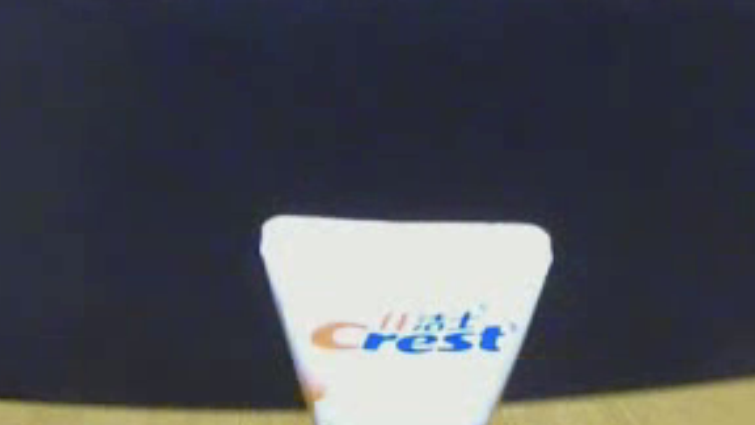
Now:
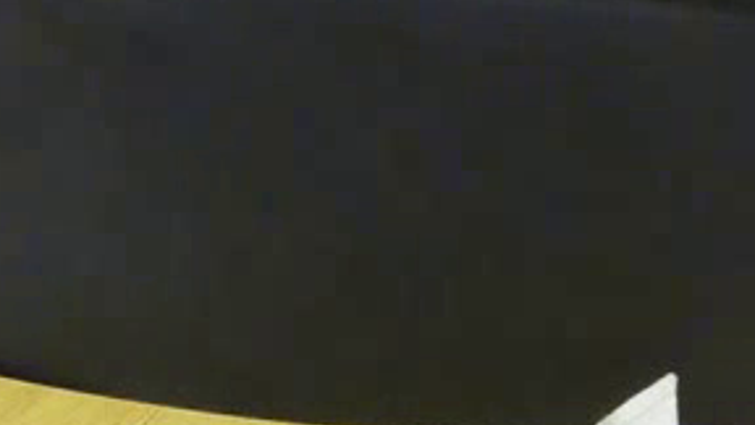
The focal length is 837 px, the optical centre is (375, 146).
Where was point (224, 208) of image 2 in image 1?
[101, 226]
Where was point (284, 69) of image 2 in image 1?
[132, 91]
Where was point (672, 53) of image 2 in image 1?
[505, 35]
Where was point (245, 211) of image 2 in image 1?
[120, 227]
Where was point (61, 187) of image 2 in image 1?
out of view
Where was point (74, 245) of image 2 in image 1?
out of view
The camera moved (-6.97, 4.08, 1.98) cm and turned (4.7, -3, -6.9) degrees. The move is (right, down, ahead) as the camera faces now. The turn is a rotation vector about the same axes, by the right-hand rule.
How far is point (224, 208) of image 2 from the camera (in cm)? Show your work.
Match in image 1: (101, 226)
Lens distortion: too large to triangulate
Depth by eye ≈ 53.7 cm
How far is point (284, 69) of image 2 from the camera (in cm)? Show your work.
Match in image 1: (132, 91)
Lens distortion: too large to triangulate
Depth by eye ≈ 51.9 cm
